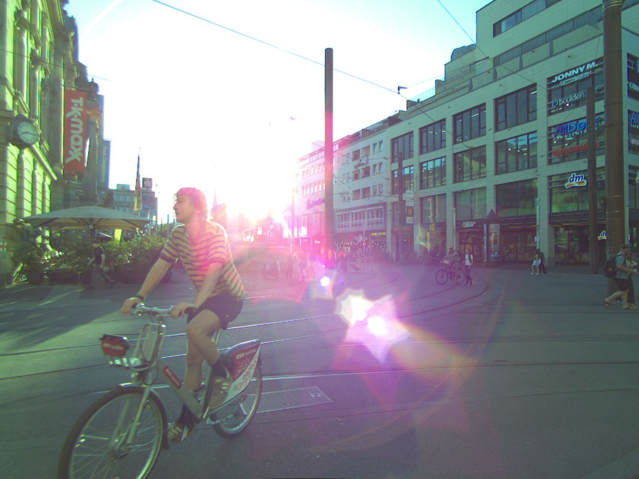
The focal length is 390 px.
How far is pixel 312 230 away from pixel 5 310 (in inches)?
2657

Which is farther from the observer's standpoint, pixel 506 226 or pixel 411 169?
pixel 411 169

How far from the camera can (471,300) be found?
11.1 meters

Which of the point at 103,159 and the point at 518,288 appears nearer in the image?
the point at 518,288

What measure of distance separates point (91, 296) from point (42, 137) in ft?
54.3

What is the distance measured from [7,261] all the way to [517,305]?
55.9ft

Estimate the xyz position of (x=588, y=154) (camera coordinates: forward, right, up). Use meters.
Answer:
(29.09, 19.49, 5.93)

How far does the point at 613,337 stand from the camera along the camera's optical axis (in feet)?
22.1

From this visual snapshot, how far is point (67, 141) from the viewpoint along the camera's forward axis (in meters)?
29.4

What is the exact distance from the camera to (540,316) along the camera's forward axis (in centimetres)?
853

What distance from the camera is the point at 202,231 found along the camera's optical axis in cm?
286

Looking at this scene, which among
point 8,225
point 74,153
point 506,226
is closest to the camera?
point 8,225

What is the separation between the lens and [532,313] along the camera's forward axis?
29.3 feet

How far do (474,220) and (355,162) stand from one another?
996 inches

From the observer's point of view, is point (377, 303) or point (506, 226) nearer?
point (377, 303)

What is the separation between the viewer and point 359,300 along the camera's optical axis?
36.9 ft

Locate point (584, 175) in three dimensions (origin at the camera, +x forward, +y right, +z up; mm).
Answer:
(29328, 19338, 4475)

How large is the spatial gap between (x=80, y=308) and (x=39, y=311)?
86cm

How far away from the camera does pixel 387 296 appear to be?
12.1 m

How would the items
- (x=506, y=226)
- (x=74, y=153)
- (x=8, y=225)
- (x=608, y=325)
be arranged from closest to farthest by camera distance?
(x=608, y=325)
(x=8, y=225)
(x=74, y=153)
(x=506, y=226)

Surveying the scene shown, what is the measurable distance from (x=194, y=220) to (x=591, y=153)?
39.2m

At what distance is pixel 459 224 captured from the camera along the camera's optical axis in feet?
161

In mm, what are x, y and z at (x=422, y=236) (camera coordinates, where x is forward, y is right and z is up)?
(51894, 13432, 310)
